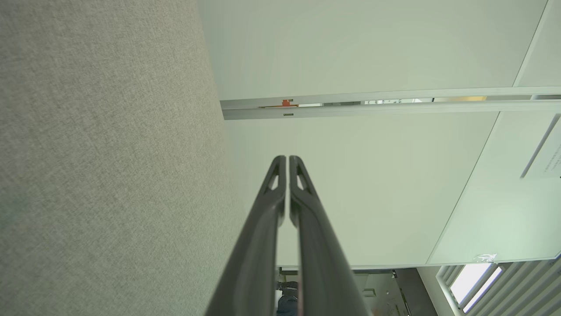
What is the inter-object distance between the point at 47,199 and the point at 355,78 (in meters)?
0.723

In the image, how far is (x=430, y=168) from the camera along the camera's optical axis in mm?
840

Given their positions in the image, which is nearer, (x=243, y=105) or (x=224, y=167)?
(x=224, y=167)

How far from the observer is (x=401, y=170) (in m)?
0.854

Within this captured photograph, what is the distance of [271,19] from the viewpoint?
23.98 inches

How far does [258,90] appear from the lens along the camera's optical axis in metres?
0.717

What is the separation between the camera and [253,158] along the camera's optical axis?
0.862m

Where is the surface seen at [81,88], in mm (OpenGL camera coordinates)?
(-140, 42, -142)

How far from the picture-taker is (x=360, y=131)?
778 mm

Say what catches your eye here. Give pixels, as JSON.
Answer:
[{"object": "slatted window", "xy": [473, 281]}, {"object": "wall", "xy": [530, 202]}]

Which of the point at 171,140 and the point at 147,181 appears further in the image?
the point at 171,140

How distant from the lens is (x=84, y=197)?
0.469 ft

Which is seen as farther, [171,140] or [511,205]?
[511,205]

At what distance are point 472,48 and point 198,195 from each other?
2.732 ft

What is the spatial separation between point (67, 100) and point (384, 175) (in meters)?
0.939

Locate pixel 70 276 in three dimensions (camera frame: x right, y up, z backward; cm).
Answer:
(-14.0, -8.5, -13.2)

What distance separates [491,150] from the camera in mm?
790

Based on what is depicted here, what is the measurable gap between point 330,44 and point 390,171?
549 mm
